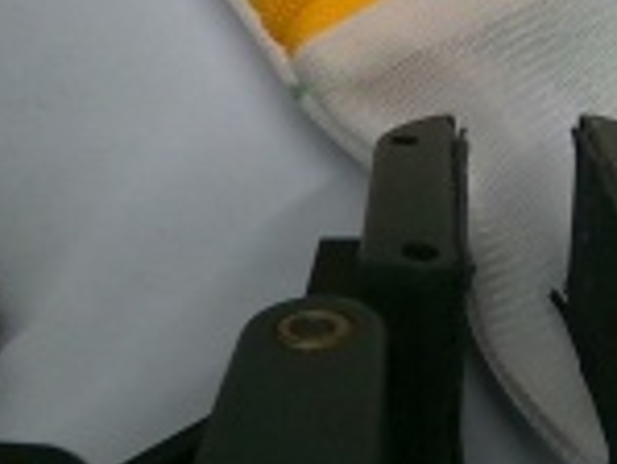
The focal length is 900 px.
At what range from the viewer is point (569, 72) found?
0.348 ft

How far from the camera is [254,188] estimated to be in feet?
0.386

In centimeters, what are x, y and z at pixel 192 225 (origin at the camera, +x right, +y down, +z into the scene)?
(-1.4, -0.1, 11.7)

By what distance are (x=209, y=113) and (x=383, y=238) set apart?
0.050m

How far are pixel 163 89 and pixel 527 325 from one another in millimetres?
59

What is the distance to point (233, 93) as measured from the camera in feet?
0.401

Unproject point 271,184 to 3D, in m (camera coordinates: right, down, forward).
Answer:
(-0.004, -0.006, 0.117)

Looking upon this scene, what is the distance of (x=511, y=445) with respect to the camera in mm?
101

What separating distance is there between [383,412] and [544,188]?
47mm

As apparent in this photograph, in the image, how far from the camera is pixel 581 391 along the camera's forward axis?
3.72 inches

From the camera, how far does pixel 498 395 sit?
0.096 m

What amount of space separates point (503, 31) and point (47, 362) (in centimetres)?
6.8

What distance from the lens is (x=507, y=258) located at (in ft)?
0.326

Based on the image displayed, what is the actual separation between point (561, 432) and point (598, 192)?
3.0 cm

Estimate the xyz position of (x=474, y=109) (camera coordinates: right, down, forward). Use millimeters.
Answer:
(20, -15, 106)

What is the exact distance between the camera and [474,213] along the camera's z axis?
0.334 feet

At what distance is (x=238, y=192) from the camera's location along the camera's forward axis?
0.386ft

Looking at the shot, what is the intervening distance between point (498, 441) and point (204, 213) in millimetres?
46
